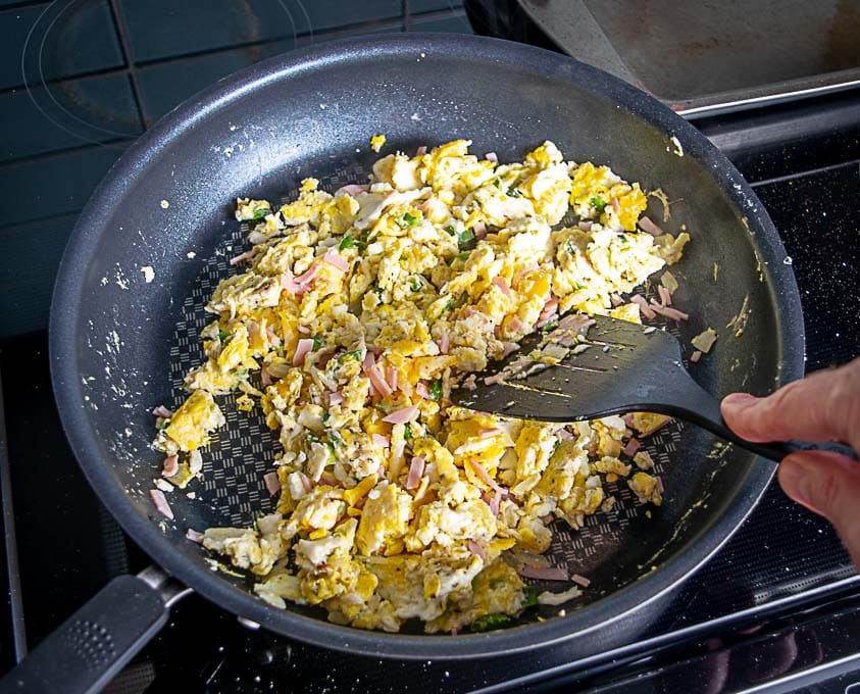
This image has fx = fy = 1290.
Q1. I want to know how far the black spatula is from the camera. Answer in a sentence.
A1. That's 19.9 in.

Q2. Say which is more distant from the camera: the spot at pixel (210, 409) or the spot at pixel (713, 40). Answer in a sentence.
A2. I think the spot at pixel (713, 40).

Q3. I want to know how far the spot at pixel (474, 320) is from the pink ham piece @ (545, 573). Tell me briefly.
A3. Estimated: 4.3 in.

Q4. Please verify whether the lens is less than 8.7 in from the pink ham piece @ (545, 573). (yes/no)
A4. No.

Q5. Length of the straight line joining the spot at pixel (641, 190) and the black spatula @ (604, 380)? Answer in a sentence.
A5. It's about 5.1 in.

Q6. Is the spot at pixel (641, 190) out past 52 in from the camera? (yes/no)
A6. No.

